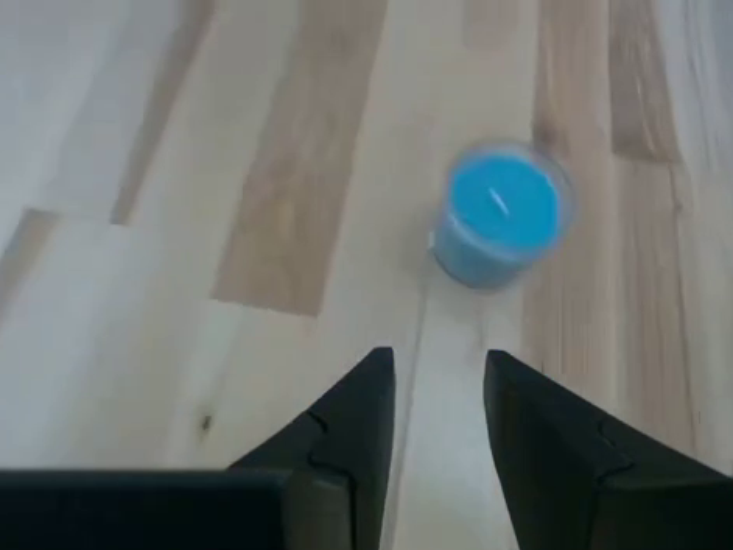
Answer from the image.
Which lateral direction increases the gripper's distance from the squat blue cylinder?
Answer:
Left
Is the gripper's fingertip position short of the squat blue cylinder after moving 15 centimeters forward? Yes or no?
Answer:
No
